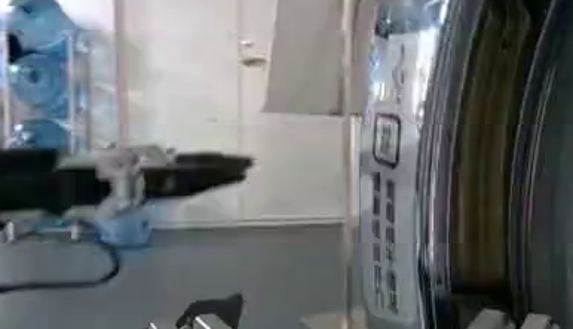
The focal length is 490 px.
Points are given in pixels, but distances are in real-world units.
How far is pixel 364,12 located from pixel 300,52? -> About 0.23 m.
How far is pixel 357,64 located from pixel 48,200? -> About 1.20 m.
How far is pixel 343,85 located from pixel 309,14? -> About 0.22 m.
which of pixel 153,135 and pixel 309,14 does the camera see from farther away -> Pixel 153,135.
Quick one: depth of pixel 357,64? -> About 1.43 m.
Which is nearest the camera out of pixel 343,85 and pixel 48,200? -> Pixel 48,200.
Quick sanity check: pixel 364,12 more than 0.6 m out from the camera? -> Yes.
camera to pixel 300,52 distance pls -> About 1.38 m.
